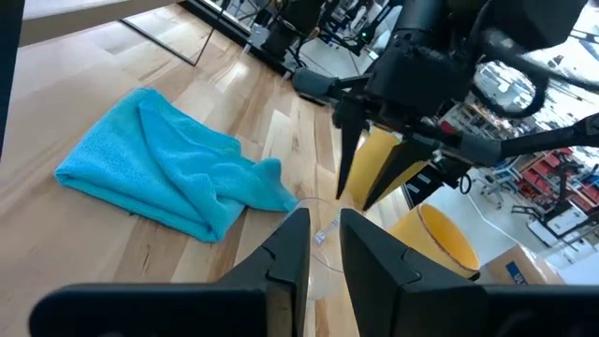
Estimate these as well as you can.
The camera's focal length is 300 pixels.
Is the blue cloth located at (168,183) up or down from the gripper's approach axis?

Down.

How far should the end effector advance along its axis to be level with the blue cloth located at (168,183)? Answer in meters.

Roughly 0.148 m.

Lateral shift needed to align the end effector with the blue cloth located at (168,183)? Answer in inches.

5.0 in left.

